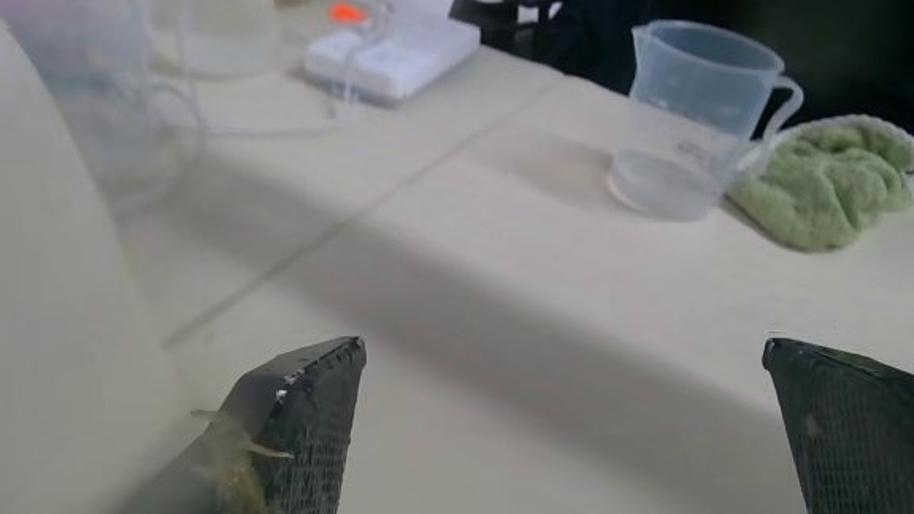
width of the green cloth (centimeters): 13.0
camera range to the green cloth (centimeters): 43.8
